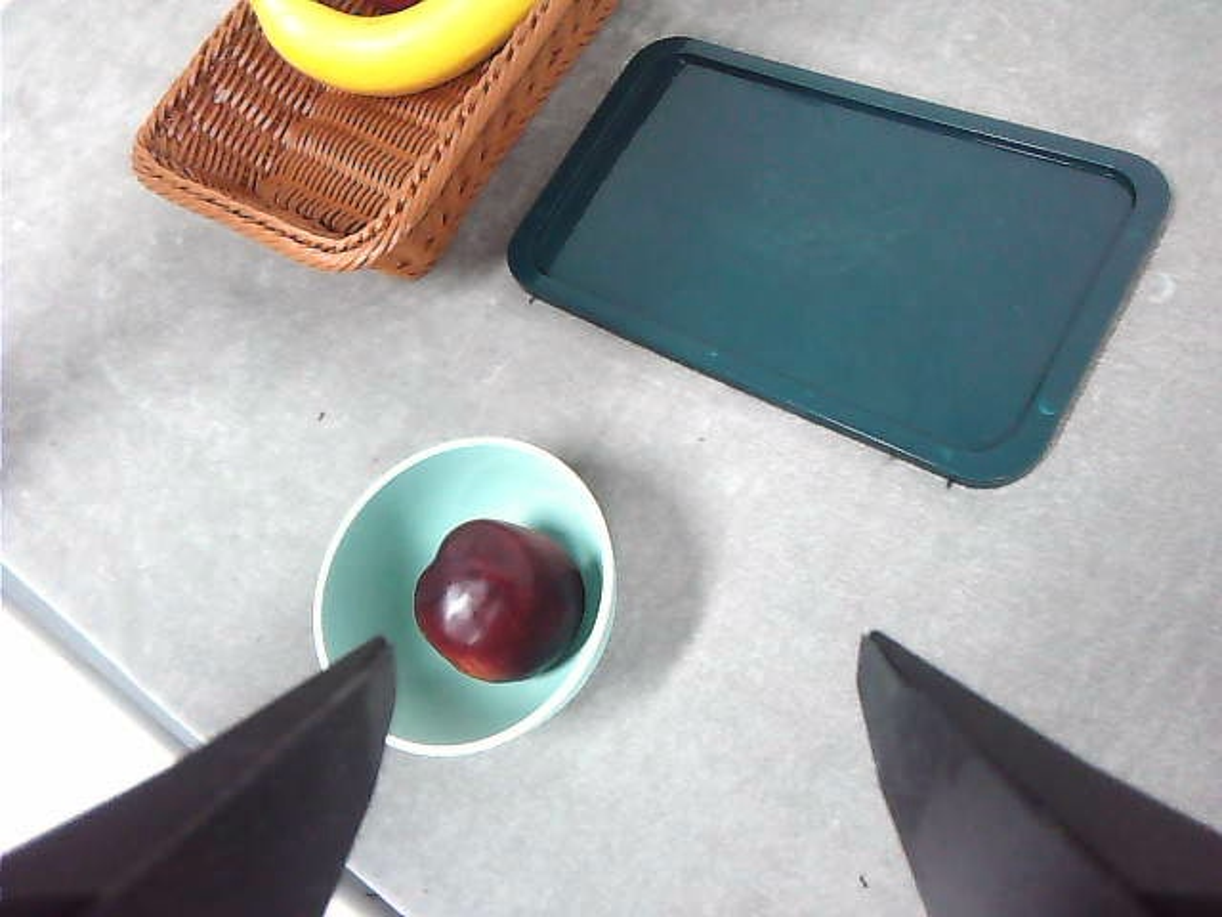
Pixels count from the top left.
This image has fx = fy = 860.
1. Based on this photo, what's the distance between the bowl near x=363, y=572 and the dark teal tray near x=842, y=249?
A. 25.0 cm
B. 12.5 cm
A.
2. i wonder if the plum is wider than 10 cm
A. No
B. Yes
A.
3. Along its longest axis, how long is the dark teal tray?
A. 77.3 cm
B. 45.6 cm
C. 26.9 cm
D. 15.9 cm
C.
